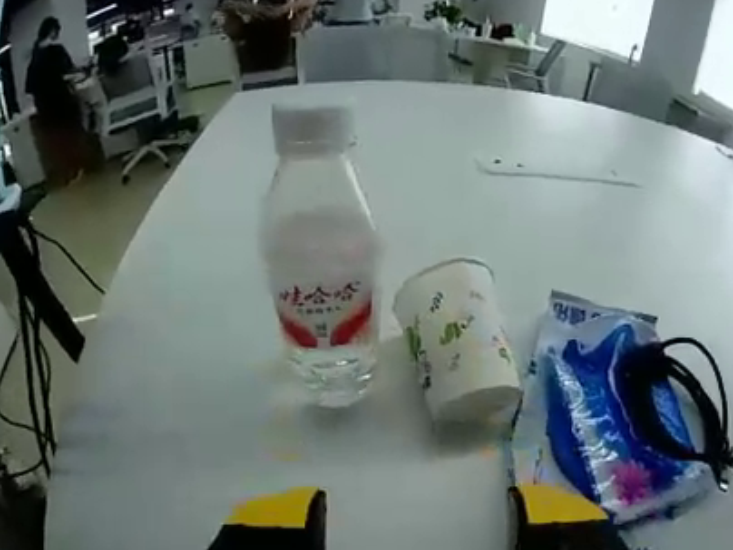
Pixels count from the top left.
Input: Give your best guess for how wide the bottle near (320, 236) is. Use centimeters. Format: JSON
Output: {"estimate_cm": 4.9}
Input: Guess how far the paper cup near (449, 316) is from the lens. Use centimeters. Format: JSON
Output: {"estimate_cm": 21.0}
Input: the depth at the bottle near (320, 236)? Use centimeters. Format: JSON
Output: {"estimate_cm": 14.2}
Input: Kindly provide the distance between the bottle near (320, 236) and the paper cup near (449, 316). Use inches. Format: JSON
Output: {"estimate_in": 3.6}
